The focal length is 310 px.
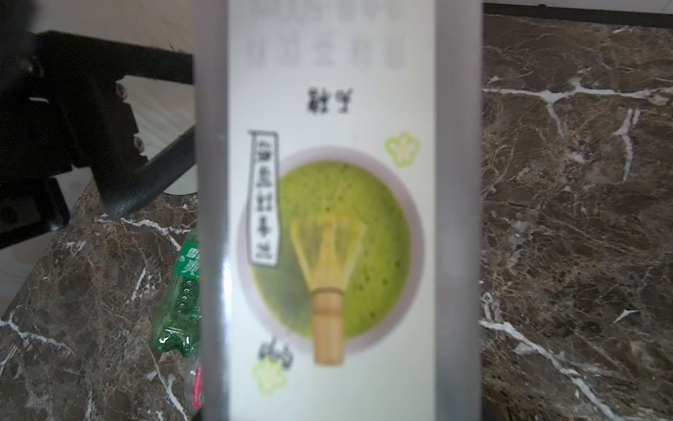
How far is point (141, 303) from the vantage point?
0.408 m

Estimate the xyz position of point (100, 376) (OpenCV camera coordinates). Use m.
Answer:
(-0.282, 0.186, 0.394)

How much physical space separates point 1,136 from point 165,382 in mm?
328

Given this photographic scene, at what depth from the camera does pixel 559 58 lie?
31.2 cm

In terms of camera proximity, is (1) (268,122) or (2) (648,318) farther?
(2) (648,318)

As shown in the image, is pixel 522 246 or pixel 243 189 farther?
pixel 522 246

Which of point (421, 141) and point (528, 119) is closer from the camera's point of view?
point (421, 141)

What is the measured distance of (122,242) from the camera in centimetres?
45.7

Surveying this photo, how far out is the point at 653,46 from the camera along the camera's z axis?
0.282 meters

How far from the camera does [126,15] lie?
0.252 meters

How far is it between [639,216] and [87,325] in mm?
620

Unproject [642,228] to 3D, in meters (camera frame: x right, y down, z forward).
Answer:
(0.249, 0.014, 0.245)

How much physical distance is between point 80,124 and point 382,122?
12.8 centimetres

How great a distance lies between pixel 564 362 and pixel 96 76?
33.1 centimetres

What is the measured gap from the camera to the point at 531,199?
0.923 feet

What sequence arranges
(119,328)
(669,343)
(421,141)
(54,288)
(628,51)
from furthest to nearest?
(54,288) > (119,328) > (628,51) > (669,343) > (421,141)

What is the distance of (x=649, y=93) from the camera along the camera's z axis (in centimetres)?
27.2

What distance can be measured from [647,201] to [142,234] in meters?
0.564

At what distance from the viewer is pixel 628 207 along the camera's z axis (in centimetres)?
25.2

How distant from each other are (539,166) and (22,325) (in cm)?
70.0

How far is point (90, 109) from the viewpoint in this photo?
120 millimetres

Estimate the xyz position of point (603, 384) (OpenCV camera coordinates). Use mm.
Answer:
(195, 118, 227)

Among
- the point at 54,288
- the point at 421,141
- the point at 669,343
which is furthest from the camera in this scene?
the point at 54,288
